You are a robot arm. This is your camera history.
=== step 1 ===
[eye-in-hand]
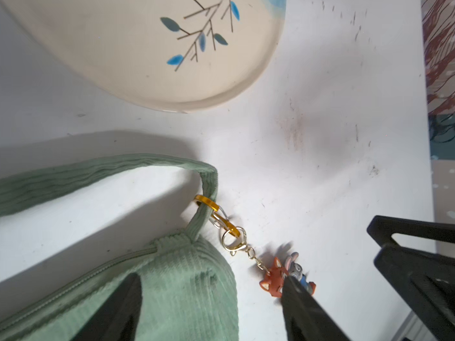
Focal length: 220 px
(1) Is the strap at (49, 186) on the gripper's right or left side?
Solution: left
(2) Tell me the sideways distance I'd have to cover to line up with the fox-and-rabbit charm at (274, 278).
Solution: right 5.6 centimetres
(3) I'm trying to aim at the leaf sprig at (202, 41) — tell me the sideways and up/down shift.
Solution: left 0.8 centimetres, then up 8.9 centimetres
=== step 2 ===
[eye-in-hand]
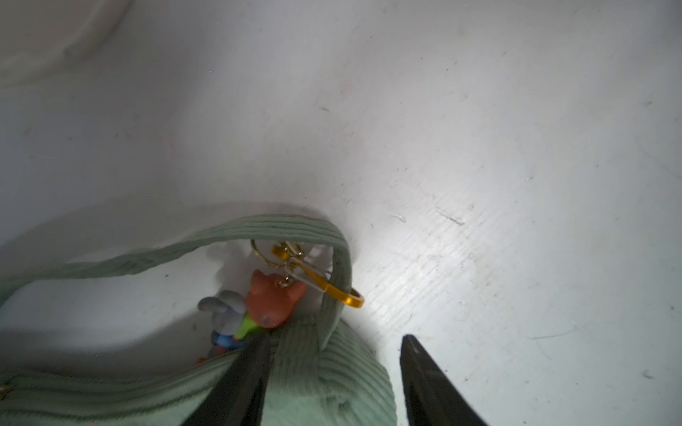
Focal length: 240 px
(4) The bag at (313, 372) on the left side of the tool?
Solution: yes
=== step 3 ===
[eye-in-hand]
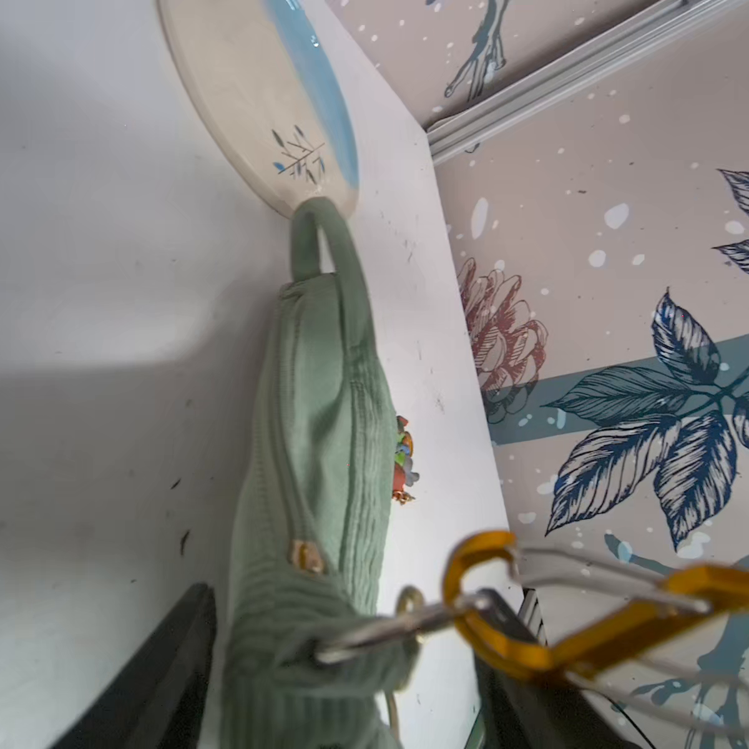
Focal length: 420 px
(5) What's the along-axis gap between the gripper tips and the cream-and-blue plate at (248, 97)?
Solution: 27.1 centimetres
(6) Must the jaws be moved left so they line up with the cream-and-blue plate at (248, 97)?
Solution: yes
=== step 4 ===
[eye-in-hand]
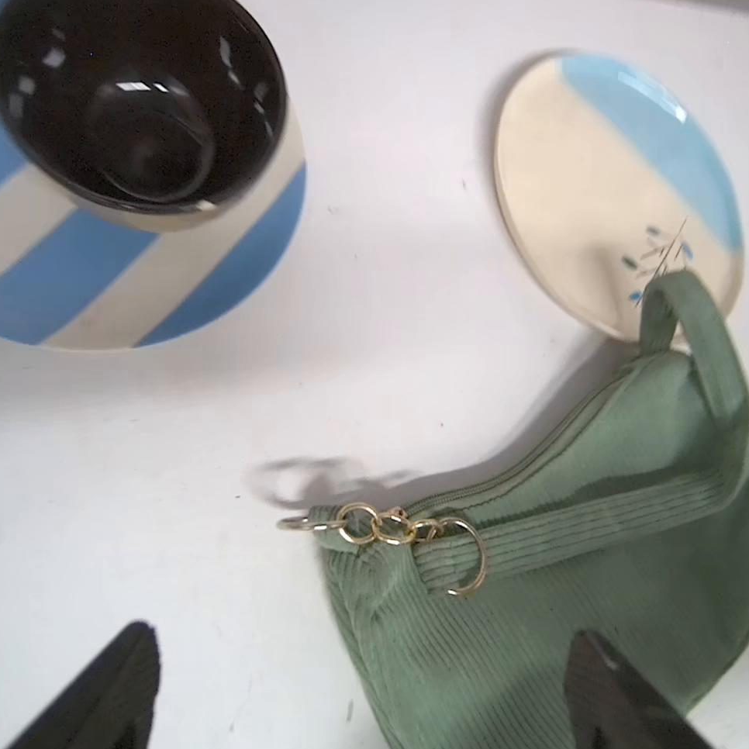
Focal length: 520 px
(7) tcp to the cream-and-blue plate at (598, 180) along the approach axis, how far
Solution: 30.9 centimetres
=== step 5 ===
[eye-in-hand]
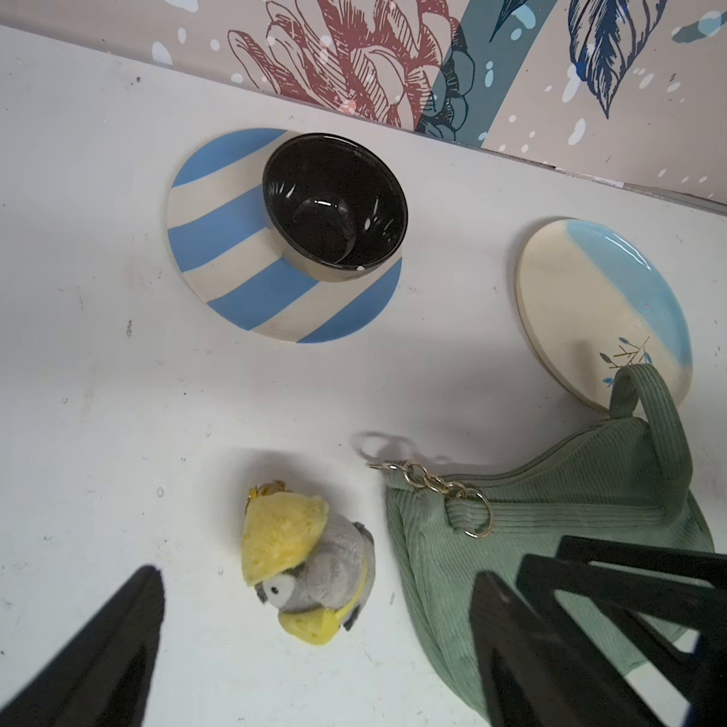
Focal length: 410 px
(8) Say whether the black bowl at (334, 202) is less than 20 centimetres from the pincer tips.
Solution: no
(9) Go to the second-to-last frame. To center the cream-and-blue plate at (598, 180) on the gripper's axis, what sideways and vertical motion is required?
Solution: right 15.9 centimetres, then up 2.5 centimetres
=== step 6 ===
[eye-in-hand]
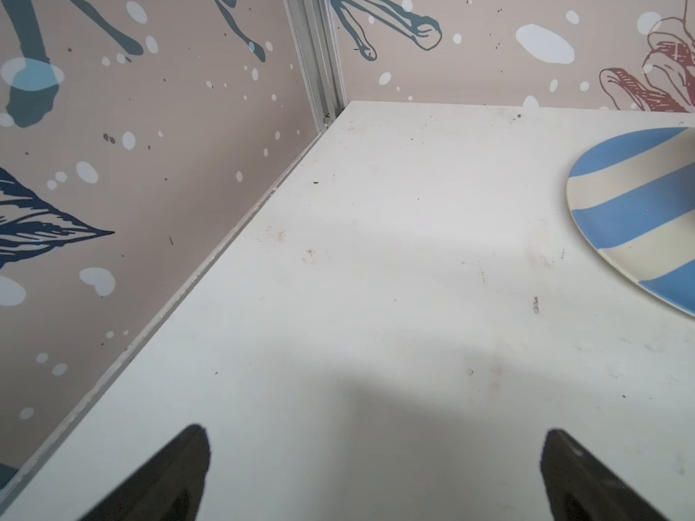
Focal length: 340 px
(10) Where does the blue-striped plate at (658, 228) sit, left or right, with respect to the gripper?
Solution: right
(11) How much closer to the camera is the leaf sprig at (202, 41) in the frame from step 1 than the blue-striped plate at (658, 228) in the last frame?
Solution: 6.6 centimetres
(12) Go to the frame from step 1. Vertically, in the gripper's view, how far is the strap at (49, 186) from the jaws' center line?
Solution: up 1.9 centimetres
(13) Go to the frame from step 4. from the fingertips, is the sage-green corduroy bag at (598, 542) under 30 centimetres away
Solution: yes
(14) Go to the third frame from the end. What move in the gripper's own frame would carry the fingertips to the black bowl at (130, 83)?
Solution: left 10.8 centimetres, then up 8.3 centimetres, then forward 20.3 centimetres
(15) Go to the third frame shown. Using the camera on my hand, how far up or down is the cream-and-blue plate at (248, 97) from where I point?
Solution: up 11.1 centimetres
